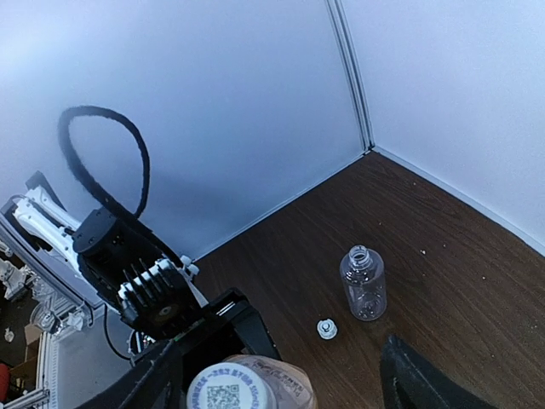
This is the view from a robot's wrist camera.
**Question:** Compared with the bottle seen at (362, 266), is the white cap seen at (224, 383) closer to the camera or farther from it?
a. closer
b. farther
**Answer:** a.

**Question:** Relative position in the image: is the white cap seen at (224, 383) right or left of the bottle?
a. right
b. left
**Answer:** b.

